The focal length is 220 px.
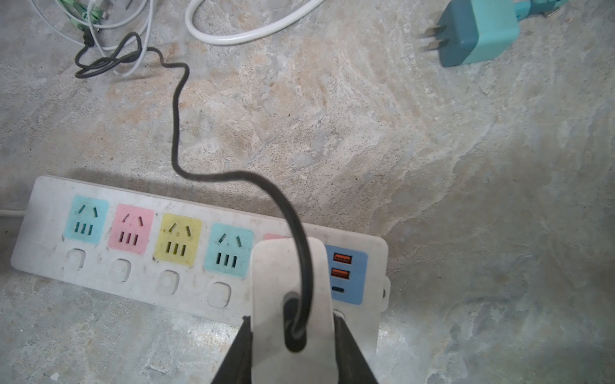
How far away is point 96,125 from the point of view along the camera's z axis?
22.6 centimetres

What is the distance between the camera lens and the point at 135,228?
17.3 centimetres

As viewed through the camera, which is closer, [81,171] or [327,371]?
[327,371]

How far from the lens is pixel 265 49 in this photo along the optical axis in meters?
0.22

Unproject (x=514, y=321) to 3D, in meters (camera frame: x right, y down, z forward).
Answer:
(0.166, 0.080, 0.163)

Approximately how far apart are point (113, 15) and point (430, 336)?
433 mm

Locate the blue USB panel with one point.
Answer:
(346, 276)

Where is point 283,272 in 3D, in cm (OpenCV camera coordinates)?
(-0.5, 2.5, 8.8)

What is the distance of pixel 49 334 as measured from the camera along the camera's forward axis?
0.20 metres

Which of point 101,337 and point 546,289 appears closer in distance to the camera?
point 546,289

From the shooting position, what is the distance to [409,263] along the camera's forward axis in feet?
0.58

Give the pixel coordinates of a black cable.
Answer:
(175, 133)

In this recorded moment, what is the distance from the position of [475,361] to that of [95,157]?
1.247 ft

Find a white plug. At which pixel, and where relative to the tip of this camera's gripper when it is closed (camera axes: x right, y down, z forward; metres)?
(276, 292), offset (-0.007, -0.019, -0.009)

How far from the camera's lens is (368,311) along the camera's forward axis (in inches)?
5.79

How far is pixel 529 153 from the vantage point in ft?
0.58

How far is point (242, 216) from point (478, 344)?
0.661 ft

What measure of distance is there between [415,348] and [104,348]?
0.883 feet

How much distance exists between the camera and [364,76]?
201 mm

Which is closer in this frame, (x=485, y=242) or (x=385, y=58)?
(x=485, y=242)

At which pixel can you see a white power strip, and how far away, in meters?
(189, 294), 0.162 meters
